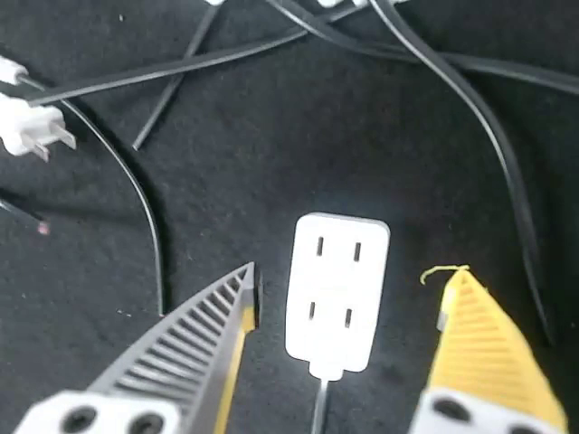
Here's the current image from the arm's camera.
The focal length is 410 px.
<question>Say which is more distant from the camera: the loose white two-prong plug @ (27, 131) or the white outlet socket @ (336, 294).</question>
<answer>The loose white two-prong plug.</answer>
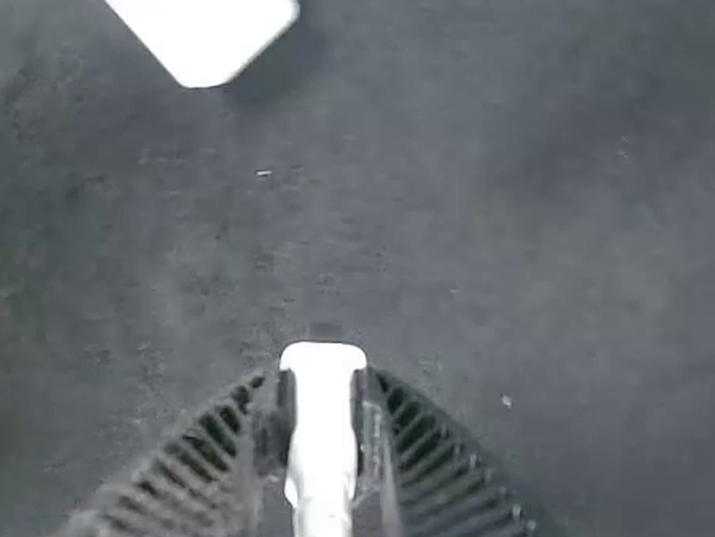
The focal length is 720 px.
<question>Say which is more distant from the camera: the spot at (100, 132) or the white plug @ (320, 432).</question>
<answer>The spot at (100, 132).</answer>
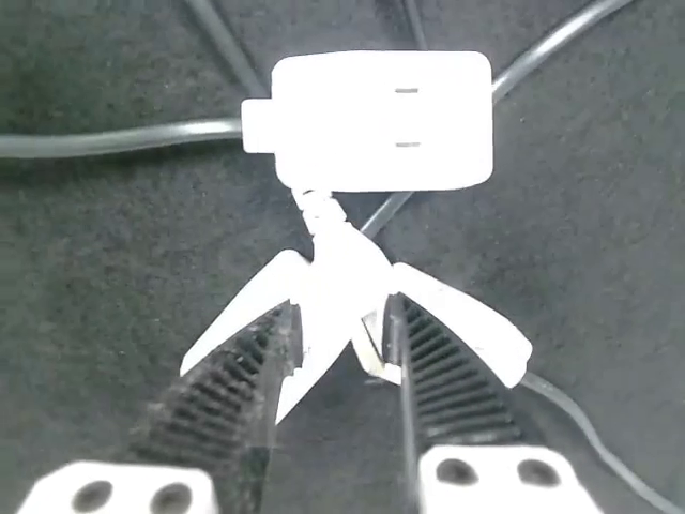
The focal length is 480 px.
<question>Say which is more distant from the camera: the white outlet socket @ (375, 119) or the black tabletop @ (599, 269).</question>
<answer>The black tabletop.</answer>
